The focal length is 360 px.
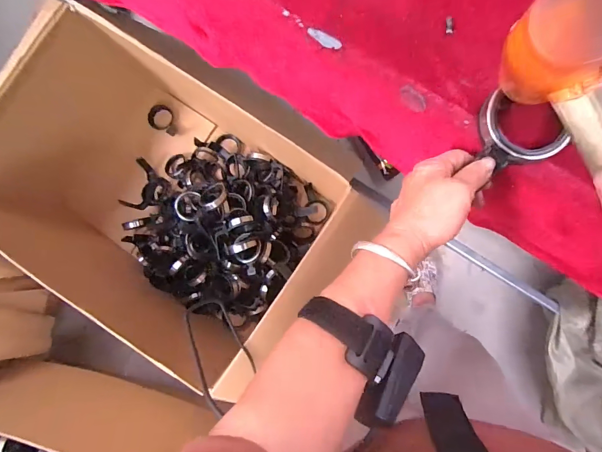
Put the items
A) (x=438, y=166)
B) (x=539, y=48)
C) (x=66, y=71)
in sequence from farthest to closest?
(x=66, y=71) → (x=438, y=166) → (x=539, y=48)

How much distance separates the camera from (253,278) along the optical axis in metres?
0.932

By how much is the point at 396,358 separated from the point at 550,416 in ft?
3.385

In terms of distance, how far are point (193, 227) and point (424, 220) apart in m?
0.723

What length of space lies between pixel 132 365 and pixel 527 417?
44.54 inches

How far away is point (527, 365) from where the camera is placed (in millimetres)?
1037

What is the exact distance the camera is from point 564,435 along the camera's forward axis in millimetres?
965

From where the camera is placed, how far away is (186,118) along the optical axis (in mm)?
1051

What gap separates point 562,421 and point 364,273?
1023 mm

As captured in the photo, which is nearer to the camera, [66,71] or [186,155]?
[66,71]

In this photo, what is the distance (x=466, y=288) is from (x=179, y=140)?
0.931 m

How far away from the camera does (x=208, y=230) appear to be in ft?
2.888

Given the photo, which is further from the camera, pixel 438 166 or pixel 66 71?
pixel 66 71

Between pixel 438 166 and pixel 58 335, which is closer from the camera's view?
pixel 438 166

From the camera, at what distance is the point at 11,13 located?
1.383m

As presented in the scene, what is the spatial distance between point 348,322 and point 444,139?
0.197 metres

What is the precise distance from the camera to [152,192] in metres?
1.034

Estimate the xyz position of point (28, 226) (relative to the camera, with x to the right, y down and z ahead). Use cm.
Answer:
(-62.7, 0.0, 84.0)

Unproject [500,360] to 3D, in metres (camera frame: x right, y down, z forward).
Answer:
(0.584, 0.394, 1.063)

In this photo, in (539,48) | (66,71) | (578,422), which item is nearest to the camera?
(539,48)

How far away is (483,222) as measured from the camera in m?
0.485

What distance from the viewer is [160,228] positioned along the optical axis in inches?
40.91

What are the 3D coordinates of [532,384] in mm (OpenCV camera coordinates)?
(656, 449, 1029)
